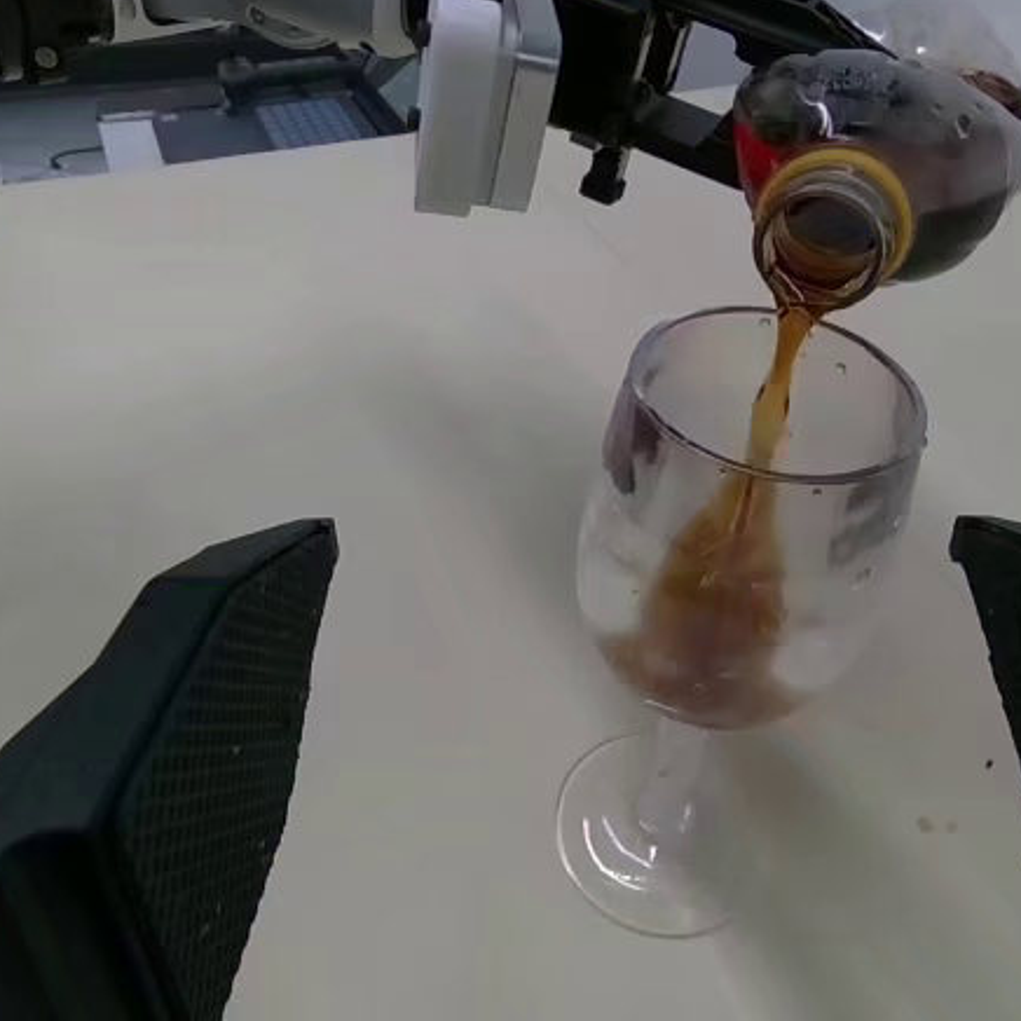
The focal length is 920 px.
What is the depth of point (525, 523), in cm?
38.9
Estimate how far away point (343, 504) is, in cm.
39.2
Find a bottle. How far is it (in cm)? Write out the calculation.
Location: (884, 165)
Edges: (864, 50), (912, 279)
Size in pixels = √((912 − 864)² + (279 − 50)²) = 234 px
Real size ≈ 4.9 cm
Depth = focal length × real size ÷ size in pixels = 920 × 4.9 ÷ 234 = 19.3 cm
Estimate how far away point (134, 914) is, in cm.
6.0
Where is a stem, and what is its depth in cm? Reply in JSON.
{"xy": [666, 804], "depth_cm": 29.0}
